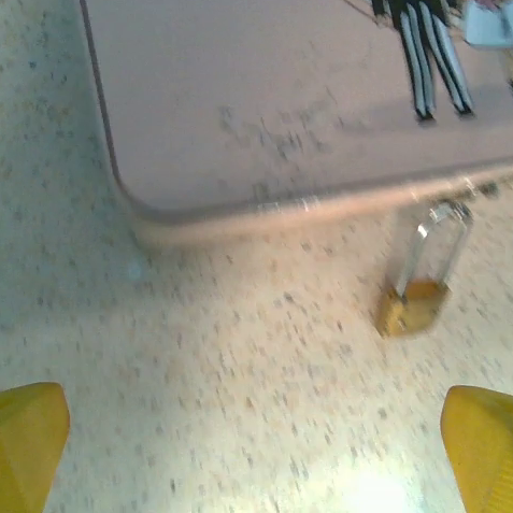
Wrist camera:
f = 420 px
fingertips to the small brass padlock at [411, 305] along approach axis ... 0.092 m.
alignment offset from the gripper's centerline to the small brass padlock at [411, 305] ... Right: 0.071 m, down: 0.034 m.
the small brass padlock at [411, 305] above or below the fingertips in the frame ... Above.
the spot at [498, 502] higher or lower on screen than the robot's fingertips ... Lower.
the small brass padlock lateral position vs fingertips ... Right: 0.071 m.
